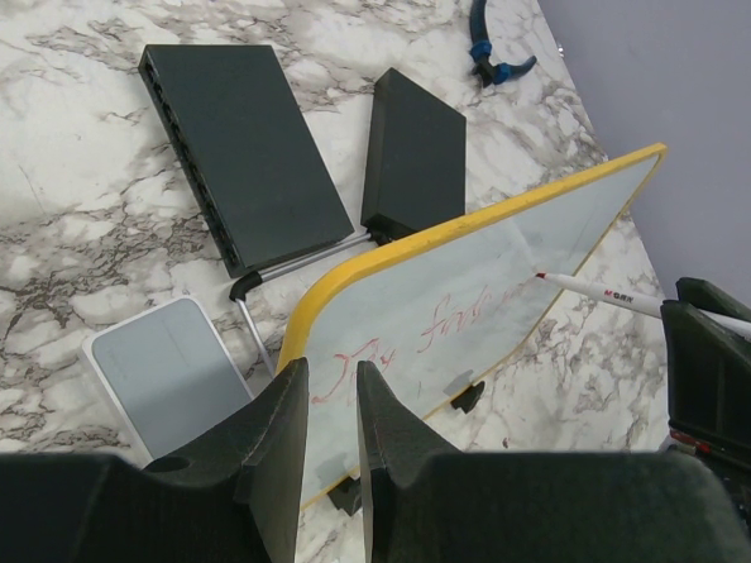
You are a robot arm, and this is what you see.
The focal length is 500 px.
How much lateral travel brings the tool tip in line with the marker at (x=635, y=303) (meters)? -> right 0.151
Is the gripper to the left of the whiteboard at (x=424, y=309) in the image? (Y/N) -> Y
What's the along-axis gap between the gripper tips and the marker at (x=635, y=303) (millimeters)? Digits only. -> 83
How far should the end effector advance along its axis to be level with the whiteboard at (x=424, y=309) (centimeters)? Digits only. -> 5.1
